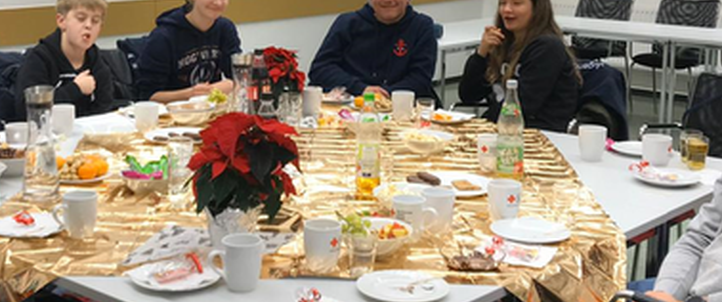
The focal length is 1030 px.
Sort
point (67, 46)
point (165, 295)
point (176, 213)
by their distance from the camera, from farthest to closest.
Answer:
point (67, 46) > point (176, 213) > point (165, 295)

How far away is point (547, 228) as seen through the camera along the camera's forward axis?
2.47 m

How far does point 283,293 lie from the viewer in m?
2.06

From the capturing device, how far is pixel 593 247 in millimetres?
2389

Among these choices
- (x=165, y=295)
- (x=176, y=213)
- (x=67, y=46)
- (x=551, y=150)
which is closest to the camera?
(x=165, y=295)

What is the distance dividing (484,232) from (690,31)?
17.8 feet

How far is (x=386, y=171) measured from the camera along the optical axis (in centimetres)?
299

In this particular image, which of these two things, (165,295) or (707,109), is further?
(707,109)

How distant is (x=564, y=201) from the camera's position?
2.74m

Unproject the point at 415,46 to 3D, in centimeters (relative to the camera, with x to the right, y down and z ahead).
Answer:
(26, -50, 496)

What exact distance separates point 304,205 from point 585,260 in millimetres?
719

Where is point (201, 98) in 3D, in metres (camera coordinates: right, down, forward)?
(-0.65, -0.21, 4.16)

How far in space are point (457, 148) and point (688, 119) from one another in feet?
3.63

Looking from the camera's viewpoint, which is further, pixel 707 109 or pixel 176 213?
pixel 707 109

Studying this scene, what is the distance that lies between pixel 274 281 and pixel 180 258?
23 centimetres

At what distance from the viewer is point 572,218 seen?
259 centimetres

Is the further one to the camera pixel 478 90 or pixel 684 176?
pixel 478 90

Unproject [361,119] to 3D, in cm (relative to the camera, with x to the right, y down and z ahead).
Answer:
(0, -10, 324)

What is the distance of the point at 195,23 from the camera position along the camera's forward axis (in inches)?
186

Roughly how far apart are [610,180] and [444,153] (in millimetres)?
517

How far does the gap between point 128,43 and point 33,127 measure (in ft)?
7.94

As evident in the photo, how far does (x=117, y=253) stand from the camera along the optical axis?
225 centimetres

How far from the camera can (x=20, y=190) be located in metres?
2.76
